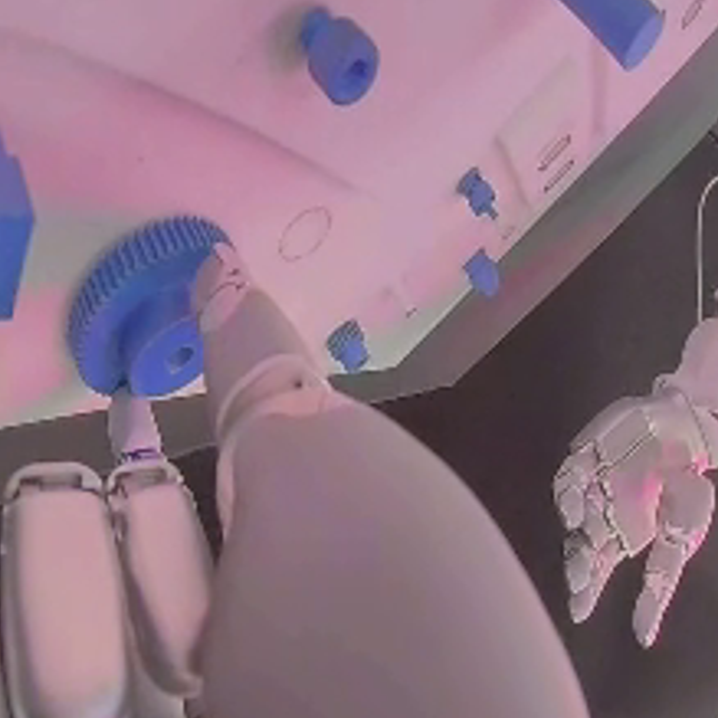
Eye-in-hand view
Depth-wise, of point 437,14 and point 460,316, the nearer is point 437,14.
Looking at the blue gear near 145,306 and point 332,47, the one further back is the blue gear near 145,306.
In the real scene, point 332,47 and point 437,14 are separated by 4.2 centimeters, point to point.
